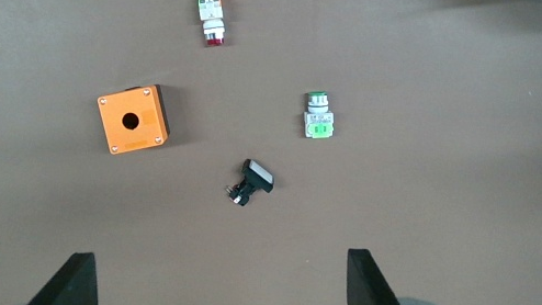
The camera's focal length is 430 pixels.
<question>How far forward is the orange box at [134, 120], measured from the fingertips along where the gripper points? In cm, please. Roughly is fine. Use a full sentence.</question>
<answer>The remaining forward travel before the fingers are even with the orange box is 39 cm.</answer>
<question>Is the orange box left or right of the gripper, and by how much? In cm, please. Roughly is fine. Use a full sentence.</question>
<answer>The TCP must translate sideways to align with the orange box, by 14 cm left.</answer>
